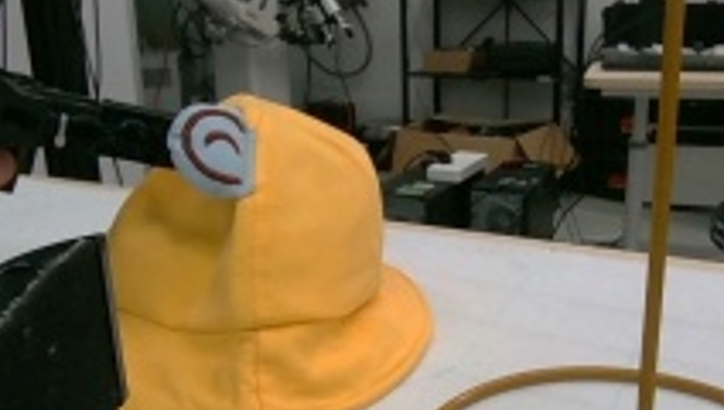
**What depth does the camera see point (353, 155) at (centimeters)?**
Roughly 36.4 cm.

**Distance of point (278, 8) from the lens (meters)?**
Roughly 3.161 m.

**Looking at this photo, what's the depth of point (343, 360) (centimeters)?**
Roughly 31.7 cm.

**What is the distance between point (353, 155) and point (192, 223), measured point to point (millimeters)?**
Roughly 83 mm.

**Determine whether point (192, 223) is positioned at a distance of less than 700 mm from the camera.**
Yes.

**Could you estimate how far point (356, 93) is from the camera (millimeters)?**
Roughly 3719 mm.

